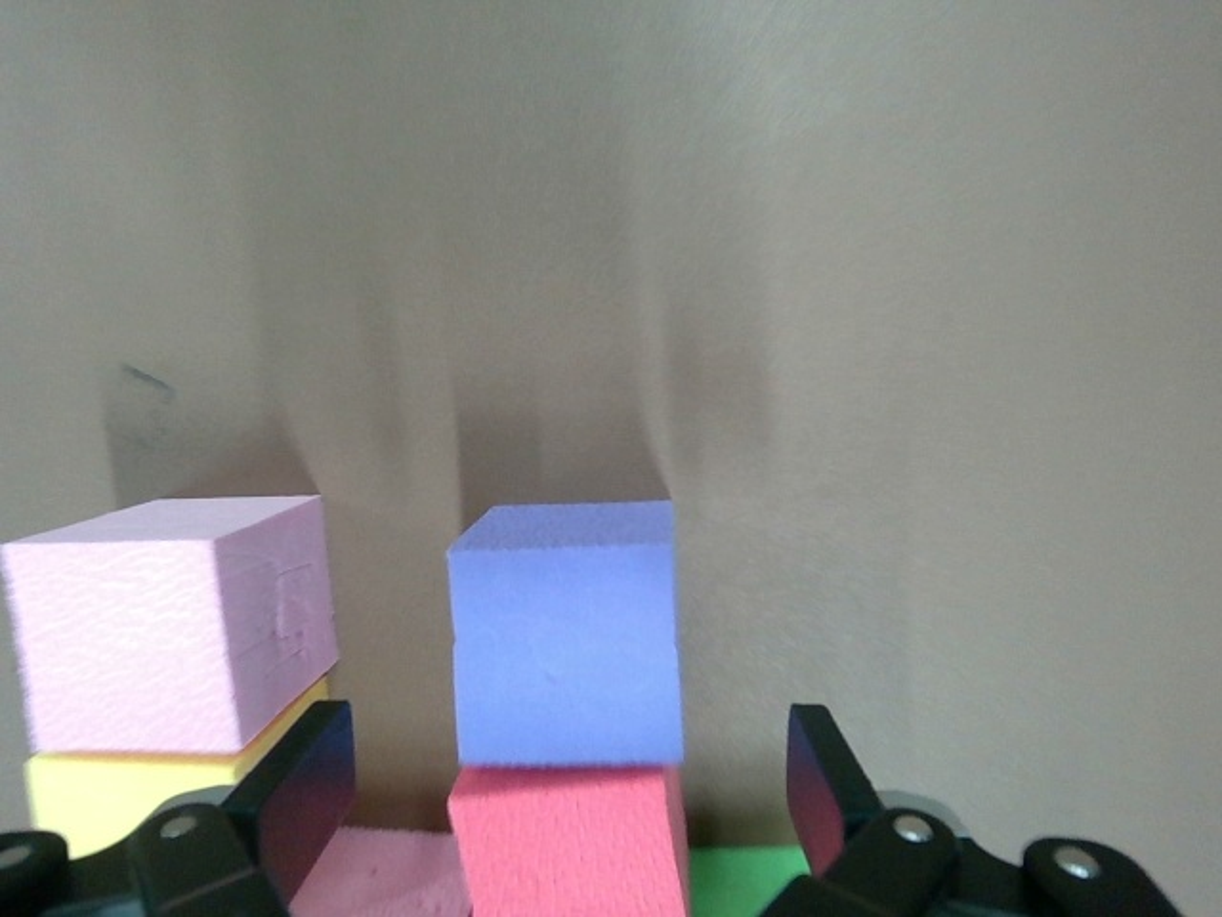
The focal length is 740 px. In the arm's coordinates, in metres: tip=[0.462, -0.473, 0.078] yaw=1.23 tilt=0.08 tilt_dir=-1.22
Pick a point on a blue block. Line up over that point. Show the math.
Blue block: pixel (562, 591)
Spot straight below the gripper: (581, 701)
Error right in the image ≈ -0.004 m
Error up in the image ≈ 0.028 m
Image right, in the arm's axes = (cos(yaw), sin(yaw)) = (cos(1.23), sin(1.23)) = (0.334, 0.942)
Image up, in the arm's axes = (-sin(yaw), cos(yaw)) = (-0.942, 0.334)
Move = error right × image right + error up × image up = -0.004 × (0.334, 0.942) + 0.028 × (-0.942, 0.334) = (-0.028, 0.006) m
Target = tip + move = (0.462, -0.473) + (-0.028, 0.006) = (0.434, -0.467) m
Length of the move = √((-0.028)² + 0.006²) = 0.029 m
Lined up before the move (within 0.02 m)? 0.029 ≥ 0.02, so no
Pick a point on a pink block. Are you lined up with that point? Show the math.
Pink block: pixel (172, 619)
Spot straight below the gripper: (581, 701)
Error right in the image ≈ -0.109 m
Error up in the image ≈ 0.019 m
Image right, in the arm's axes = (cos(yaw), sin(yaw)) = (cos(1.23), sin(1.23)) = (0.334, 0.942)
Image up, in the arm's axes = (-sin(yaw), cos(yaw)) = (-0.942, 0.334)
Move = error right × image right + error up × image up = -0.109 × (0.334, 0.942) + 0.019 × (-0.942, 0.334) = (-0.054, -0.096) m
Target = tip + move = (0.462, -0.473) + (-0.054, -0.096) = (0.408, -0.569) m
Length of the move = √((-0.054)² + (-0.096)²) = 0.110 m
Lined up (within 0.02 m)? 0.110 ≥ 0.02, so no
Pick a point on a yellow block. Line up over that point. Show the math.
Yellow block: pixel (86, 797)
Spot straight below the gripper: (581, 701)
Error right in the image ≈ -0.137 m
Error up in the image ≈ -0.030 m
Image right, in the arm's axes = (cos(yaw), sin(yaw)) = (cos(1.23), sin(1.23)) = (0.334, 0.942)
Image up, in the arm's axes = (-sin(yaw), cos(yaw)) = (-0.942, 0.334)
Move = error right × image right + error up × image up = -0.137 × (0.334, 0.942) + (-0.030) × (-0.942, 0.334) = (-0.017, -0.139) m
Target = tip + move = (0.462, -0.473) + (-0.017, -0.139) = (0.445, -0.612) m
Length of the move = √((-0.017)² + (-0.139)²) = 0.140 m
Lined up before the move (within 0.02 m)? 0.140 ≥ 0.02, so no
